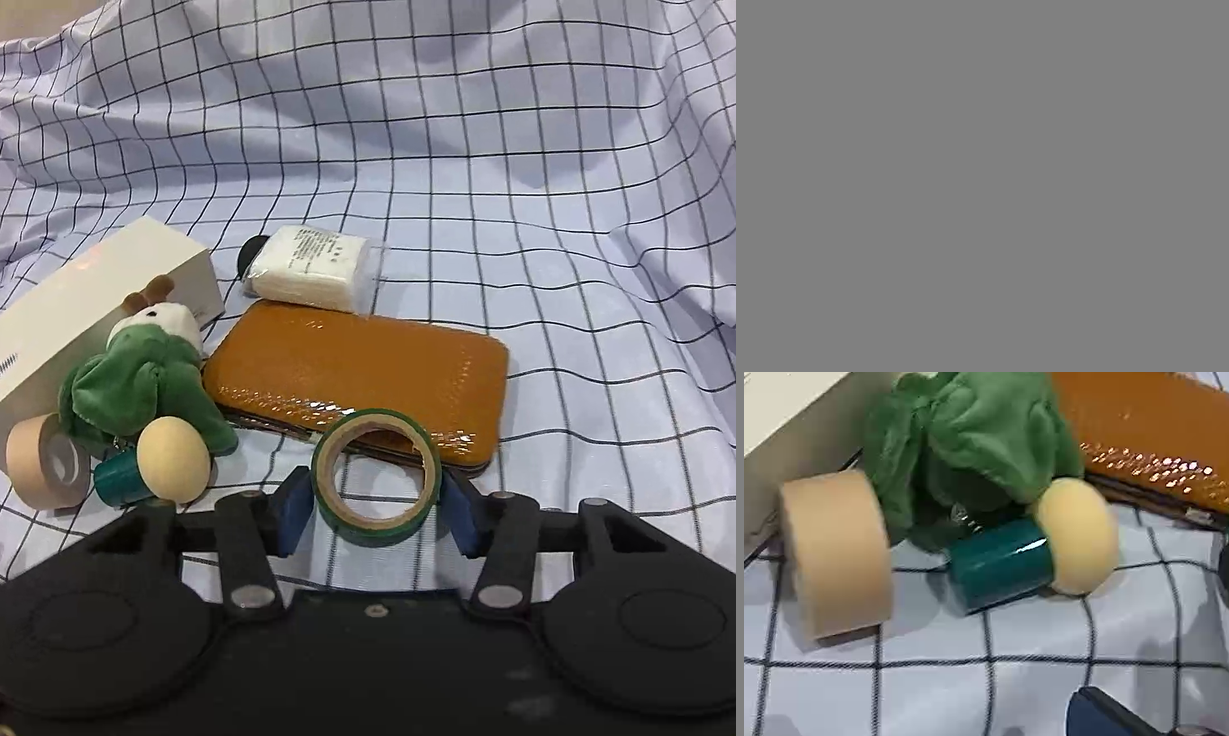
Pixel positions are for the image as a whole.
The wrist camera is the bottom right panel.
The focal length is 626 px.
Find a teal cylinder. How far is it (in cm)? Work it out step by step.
Pixel: (997, 566)
Edge pixels: (948, 581), (1049, 549)
Size in pixels = √((1049 − 948)² + (581 − 549)²) = 106 px
Real size ≈ 3.3 cm
Depth = focal length × real size / size in pixels = 626 × 3.3 / 106 = 19.5 cm
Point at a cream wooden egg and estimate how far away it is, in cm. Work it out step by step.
Pixel: (1080, 537)
Edge pixels: (1066, 479), (1093, 591)
Size in pixels = √((1093 − 1066)² + (591 − 479)²) = 115 px
Real size ≈ 3.8 cm
Depth = focal length × real size / size in pixels = 626 × 3.8 / 115 = 20.7 cm
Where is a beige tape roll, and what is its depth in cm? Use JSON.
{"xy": [837, 558], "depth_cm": 16.6}
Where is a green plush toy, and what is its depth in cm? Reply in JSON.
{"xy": [971, 424], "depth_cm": 17.8}
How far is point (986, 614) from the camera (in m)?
0.199
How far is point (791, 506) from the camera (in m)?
0.168
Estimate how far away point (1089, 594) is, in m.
0.204
